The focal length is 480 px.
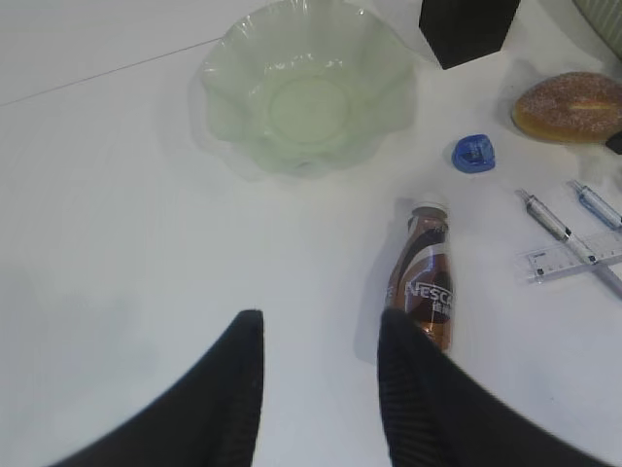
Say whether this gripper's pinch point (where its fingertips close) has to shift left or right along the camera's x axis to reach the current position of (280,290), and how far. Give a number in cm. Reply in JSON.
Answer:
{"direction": "left", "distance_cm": 3.3}

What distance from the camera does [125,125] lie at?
0.552m

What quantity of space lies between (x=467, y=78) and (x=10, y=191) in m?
0.524

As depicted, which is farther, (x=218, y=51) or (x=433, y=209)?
(x=218, y=51)

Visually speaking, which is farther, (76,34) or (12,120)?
(76,34)

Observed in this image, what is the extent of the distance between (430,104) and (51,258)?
0.436m

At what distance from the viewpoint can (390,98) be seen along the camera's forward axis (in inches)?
20.00

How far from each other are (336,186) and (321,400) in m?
0.211

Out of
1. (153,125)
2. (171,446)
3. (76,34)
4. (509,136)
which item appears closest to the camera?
(171,446)

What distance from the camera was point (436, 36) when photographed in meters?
0.539

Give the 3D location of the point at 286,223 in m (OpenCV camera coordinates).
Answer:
(-0.027, 0.006, 0.493)

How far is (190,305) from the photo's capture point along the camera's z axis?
1.537 feet

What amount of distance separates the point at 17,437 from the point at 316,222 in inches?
13.29

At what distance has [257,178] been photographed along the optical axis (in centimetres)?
51.5

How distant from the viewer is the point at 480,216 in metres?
0.481

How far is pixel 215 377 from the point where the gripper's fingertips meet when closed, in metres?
0.040

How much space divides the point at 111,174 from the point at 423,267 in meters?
0.349

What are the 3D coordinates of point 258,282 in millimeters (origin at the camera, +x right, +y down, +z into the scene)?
(-53, 64, 471)

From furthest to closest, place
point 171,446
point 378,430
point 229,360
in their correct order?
point 378,430, point 229,360, point 171,446

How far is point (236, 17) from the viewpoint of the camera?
1.965ft

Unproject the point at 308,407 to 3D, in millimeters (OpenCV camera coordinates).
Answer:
(-3, 168, 427)

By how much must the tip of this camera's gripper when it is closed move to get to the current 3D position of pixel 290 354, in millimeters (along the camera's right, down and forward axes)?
(-23, 95, 324)

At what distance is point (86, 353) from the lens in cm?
45.9

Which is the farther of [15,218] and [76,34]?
[76,34]

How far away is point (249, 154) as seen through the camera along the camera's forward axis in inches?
20.23

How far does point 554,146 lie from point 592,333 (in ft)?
0.628

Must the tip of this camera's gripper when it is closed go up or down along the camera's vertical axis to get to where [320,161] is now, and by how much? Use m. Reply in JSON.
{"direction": "up", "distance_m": 0.091}
